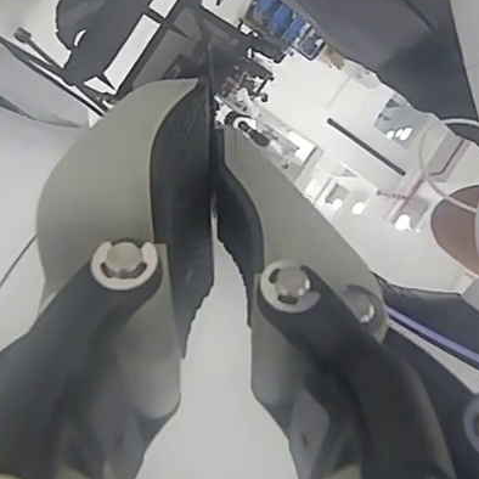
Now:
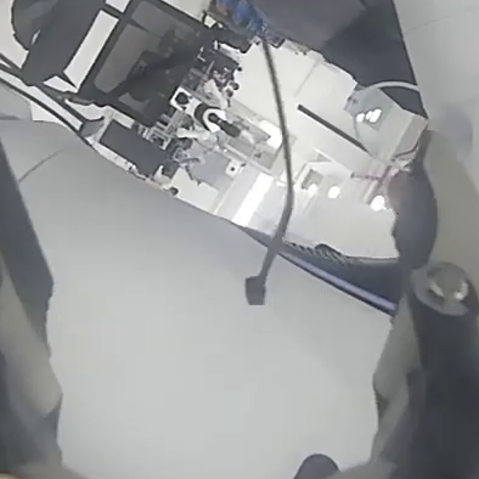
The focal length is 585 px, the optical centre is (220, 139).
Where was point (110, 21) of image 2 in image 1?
[151, 25]
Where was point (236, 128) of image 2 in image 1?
[265, 137]
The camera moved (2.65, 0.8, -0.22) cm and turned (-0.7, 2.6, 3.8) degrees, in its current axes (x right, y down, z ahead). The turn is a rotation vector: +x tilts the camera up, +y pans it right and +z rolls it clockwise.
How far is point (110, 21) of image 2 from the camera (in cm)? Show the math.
In image 1: (151, 25)
Lens distortion: small
With the camera's turn undone = (151, 25) rotated by (0.7, -2.6, -3.8) degrees = (116, 23)
Shift in x = 116 - 110 = 6 px, too small to triangulate
Estimated depth: about 220.6 cm
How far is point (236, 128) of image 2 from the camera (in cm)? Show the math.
In image 1: (265, 137)
Lens distortion: small
With the camera's turn undone = (265, 137) rotated by (0.7, -2.6, -3.8) degrees = (238, 128)
Shift in x = 238 - 236 = 2 px, too small to triangulate
Estimated depth: about 489.6 cm
